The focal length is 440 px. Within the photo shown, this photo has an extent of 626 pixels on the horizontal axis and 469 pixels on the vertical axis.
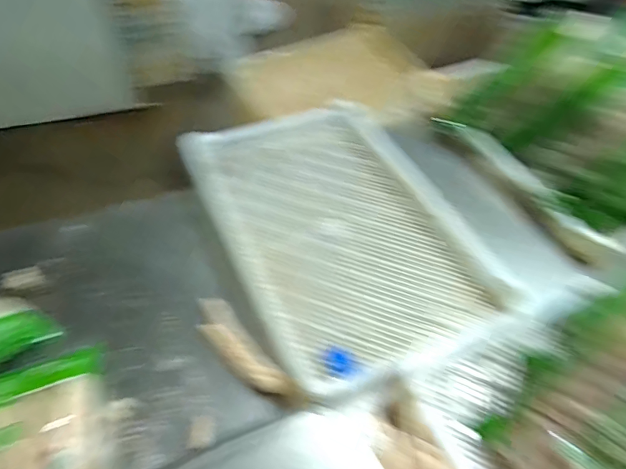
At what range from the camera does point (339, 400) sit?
1.997 feet

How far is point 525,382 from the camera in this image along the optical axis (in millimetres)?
666

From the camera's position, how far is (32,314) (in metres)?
0.623

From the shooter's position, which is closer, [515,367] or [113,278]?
[515,367]

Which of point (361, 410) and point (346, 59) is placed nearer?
point (361, 410)

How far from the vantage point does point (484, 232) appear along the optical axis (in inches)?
33.15

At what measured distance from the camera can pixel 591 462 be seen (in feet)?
1.780

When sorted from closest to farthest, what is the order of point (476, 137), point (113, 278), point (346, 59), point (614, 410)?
point (614, 410) < point (113, 278) < point (476, 137) < point (346, 59)

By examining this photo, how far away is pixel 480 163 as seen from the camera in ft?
3.125

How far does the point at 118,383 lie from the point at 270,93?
1.085 m

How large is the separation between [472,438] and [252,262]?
1.354ft

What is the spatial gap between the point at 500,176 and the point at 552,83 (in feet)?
0.623

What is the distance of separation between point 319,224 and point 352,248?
8.4 cm

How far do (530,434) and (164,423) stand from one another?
19.42 inches

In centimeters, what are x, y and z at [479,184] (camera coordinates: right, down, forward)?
(32.9, -9.9, 91.6)

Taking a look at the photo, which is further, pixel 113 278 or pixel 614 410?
pixel 113 278

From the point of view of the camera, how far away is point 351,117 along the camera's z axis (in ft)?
3.373

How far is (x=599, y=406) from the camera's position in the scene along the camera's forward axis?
556 millimetres

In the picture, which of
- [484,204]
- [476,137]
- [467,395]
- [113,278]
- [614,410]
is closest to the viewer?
[614,410]

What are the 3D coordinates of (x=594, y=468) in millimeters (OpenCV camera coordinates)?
(320, 269, 538)

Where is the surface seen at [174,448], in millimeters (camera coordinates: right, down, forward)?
(-186, 286, 577)

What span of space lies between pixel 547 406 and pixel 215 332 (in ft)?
1.547

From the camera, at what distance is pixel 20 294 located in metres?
0.699
